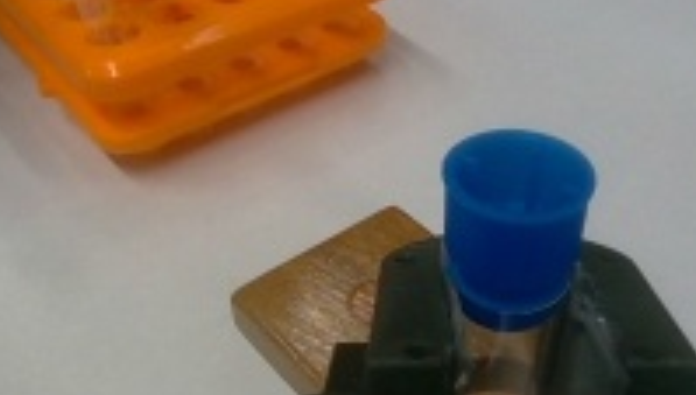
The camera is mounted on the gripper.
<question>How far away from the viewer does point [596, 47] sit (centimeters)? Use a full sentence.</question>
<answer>The camera is separated from point [596, 47] by 34 cm.</answer>
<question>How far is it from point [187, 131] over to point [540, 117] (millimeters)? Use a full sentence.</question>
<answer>A straight line from point [187, 131] to point [540, 117] would be 135 mm long.</answer>
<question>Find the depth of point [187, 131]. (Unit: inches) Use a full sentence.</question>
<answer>Along the camera's viewing axis, point [187, 131] is 11 in out.</answer>
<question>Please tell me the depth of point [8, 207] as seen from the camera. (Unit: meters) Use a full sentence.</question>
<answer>Point [8, 207] is at a depth of 0.28 m.</answer>
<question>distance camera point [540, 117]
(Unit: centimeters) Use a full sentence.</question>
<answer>Seen from the camera, point [540, 117] lies at a depth of 30 cm.</answer>
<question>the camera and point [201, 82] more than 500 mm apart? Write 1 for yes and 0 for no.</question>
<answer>0</answer>
